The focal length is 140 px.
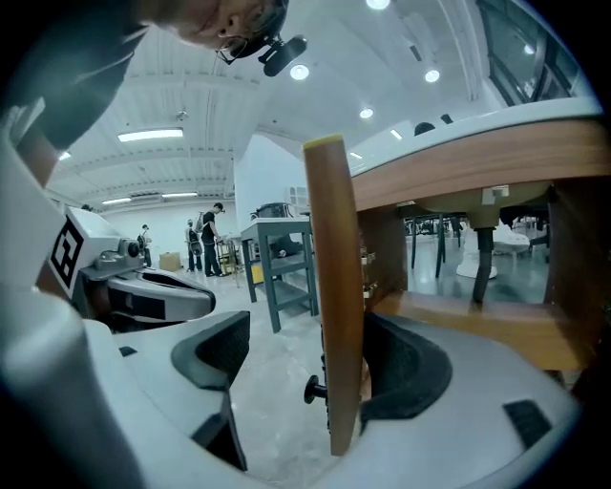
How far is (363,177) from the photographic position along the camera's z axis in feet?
0.810

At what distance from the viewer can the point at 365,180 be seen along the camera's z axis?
0.245 m
